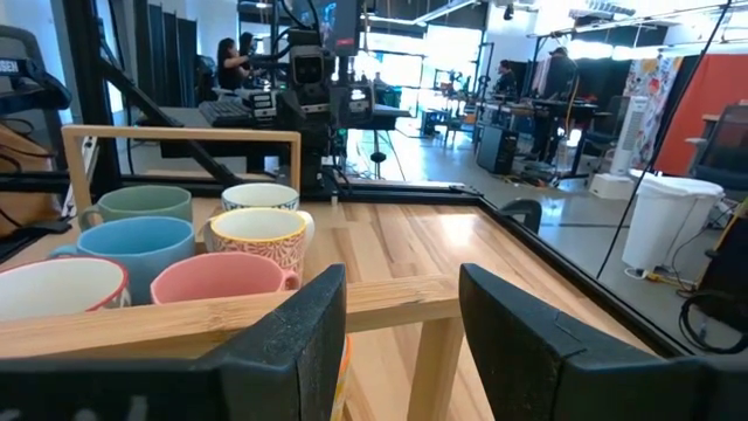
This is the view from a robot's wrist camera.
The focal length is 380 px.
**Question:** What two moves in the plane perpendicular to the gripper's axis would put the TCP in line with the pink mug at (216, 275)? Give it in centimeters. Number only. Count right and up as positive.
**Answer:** (-14.0, -10.3)

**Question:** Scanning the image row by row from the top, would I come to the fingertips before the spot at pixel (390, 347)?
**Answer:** yes

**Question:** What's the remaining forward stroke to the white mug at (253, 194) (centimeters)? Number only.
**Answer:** 33.0

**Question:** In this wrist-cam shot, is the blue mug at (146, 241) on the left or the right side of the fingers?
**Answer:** left

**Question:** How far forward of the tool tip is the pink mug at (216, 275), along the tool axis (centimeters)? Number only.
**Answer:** 17.9

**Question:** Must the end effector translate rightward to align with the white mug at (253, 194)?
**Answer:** no

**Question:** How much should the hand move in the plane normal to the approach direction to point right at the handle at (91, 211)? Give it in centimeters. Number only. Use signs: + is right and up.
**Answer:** (-31.0, -8.3)

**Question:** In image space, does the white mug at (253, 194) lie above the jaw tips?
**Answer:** yes

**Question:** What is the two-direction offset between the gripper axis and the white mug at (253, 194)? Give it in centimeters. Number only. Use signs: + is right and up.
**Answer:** (-15.2, -8.2)

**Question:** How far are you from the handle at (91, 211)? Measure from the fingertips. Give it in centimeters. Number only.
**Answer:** 42.4

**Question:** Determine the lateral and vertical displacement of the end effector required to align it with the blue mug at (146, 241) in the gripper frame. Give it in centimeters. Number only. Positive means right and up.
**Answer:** (-22.9, -9.8)

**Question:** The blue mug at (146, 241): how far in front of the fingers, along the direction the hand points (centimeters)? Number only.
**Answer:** 23.4

